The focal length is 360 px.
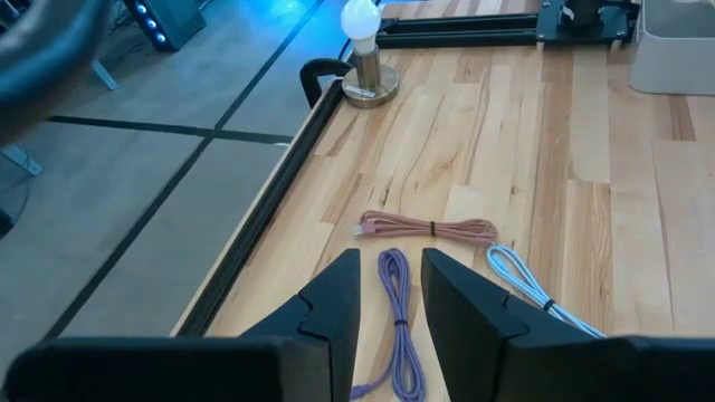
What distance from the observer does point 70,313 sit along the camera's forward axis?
1590mm

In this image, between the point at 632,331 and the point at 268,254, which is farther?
the point at 268,254

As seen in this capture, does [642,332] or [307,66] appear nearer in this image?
[642,332]

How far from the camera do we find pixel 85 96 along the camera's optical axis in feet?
9.838

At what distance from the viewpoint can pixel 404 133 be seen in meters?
0.548

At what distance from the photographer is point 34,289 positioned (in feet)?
5.657

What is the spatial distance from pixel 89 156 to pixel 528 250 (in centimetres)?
284.0

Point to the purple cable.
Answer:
[397, 307]

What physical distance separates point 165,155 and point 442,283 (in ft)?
8.060

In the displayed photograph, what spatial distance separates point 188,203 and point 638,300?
193.3 centimetres

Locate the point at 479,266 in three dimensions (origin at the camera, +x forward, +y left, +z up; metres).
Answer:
(0.390, -0.129, -0.066)

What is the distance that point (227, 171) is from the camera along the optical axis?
1981 millimetres

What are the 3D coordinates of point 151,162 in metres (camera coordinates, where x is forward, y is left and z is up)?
(2.191, 1.270, 0.258)

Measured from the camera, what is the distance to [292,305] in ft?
0.230

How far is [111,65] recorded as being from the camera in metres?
3.293

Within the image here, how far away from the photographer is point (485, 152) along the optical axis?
1.605ft

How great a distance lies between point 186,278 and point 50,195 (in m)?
1.345

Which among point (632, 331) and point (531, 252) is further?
point (531, 252)
